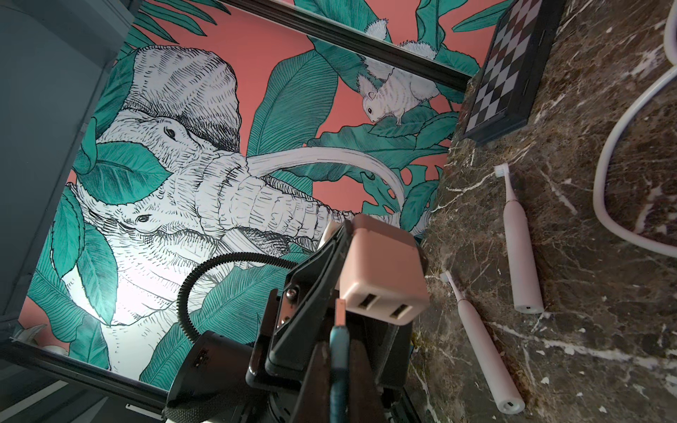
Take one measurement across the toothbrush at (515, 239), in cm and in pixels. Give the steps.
Actual span ≈ 20.4 cm
Opposite edges: (501, 164), (530, 313)
Span in the image = √((530 - 501)² + (313 - 164)²) = 152 px
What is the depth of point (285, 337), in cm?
12.9
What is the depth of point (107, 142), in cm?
61.8
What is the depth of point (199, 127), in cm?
63.4
